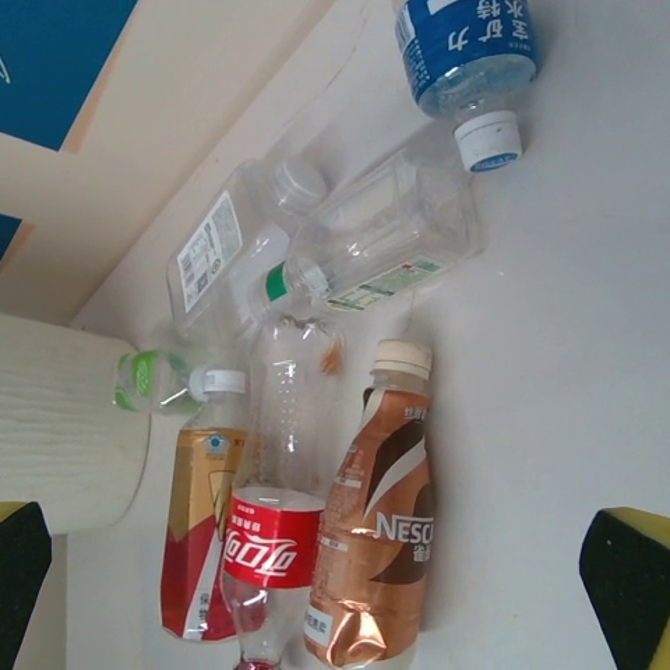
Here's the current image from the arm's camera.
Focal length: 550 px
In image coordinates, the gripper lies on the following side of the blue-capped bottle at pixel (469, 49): left.
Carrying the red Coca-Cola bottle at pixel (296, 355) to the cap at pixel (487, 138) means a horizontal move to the right in the frame.
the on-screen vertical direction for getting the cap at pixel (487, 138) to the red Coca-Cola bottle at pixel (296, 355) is down
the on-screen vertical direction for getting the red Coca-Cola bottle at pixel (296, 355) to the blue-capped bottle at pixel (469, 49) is up
